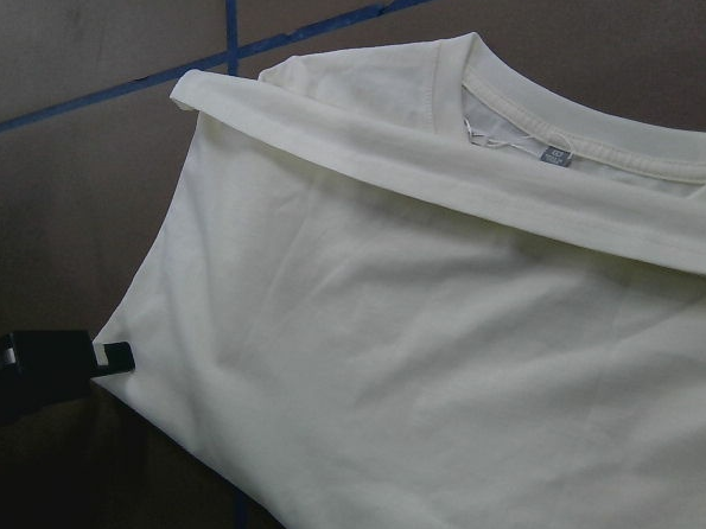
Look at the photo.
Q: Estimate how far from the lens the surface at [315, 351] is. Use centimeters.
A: 37.1
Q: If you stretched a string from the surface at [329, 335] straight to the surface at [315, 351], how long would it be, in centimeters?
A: 1.6
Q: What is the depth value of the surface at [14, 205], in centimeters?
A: 52.0
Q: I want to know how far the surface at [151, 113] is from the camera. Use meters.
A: 0.457
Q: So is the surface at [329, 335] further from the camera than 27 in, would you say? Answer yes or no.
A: no
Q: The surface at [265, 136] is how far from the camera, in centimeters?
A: 40.3
